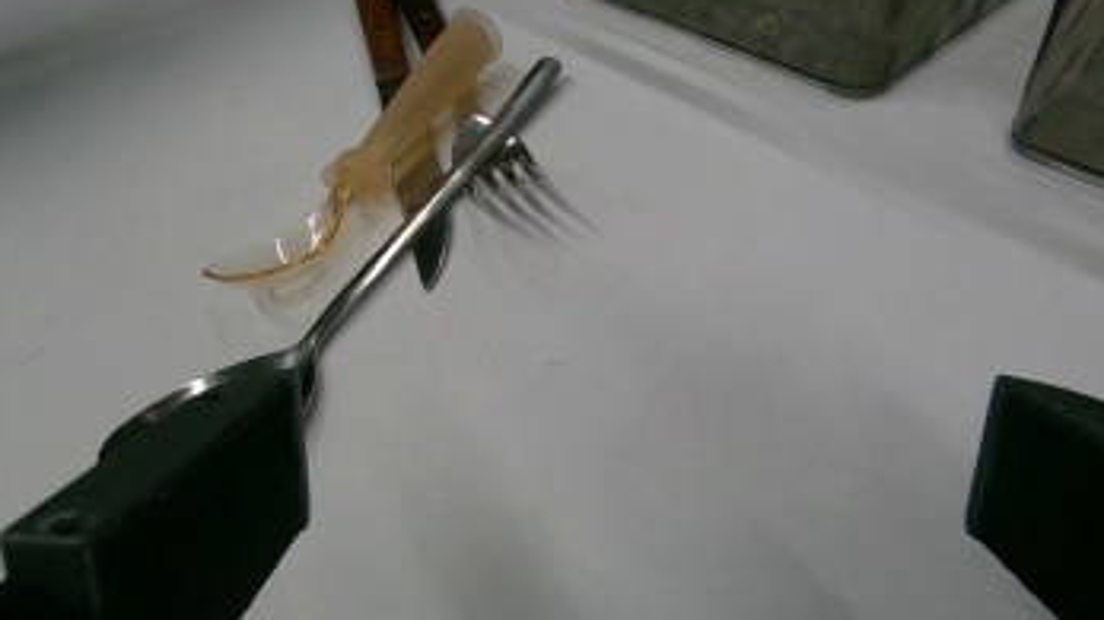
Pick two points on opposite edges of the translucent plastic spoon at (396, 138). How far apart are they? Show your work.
Actual span ≈ 11.7 cm
Edges: (252, 285), (498, 36)
Apparent span = √((498 − 252)² + (285 − 36)²) = 350 px
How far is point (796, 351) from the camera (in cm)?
15.4
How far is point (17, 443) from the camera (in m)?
0.177
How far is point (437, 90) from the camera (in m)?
0.227
